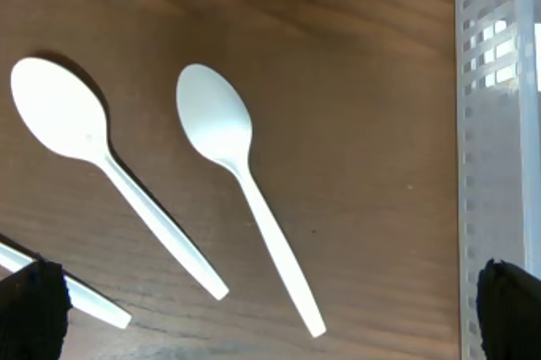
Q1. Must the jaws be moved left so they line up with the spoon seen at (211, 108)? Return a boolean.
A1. true

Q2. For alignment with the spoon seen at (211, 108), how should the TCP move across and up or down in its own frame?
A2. left 31 mm and down 60 mm

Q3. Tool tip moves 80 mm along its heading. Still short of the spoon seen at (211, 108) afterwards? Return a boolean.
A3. true

